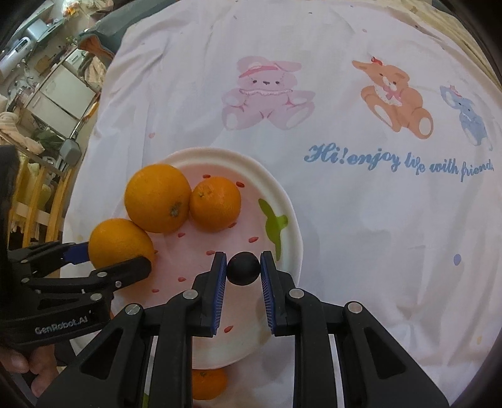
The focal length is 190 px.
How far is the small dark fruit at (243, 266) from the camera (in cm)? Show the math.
True size ≈ 2.1 cm
Edges: (243, 251), (243, 285)
Size in pixels = 285 - 251 = 34 px
Distance from the camera = focal length · true size / size in pixels = 190 · 2.1 / 34 = 11.7 cm
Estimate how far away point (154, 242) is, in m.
0.184
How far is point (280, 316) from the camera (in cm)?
6.5
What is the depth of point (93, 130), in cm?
24.6
